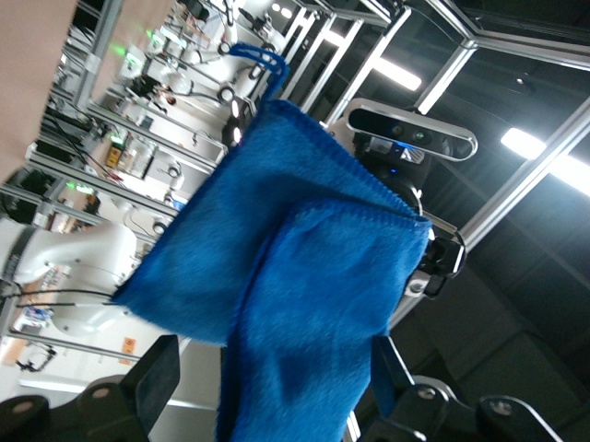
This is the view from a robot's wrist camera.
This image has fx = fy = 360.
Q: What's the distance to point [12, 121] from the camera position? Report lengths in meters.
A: 0.949
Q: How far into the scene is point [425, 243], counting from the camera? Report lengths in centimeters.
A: 15.7
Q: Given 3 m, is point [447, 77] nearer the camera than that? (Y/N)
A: Y.
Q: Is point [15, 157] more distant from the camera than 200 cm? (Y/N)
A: N.
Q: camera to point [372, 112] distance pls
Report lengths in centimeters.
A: 24.8
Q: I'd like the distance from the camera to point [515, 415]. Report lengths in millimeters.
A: 95
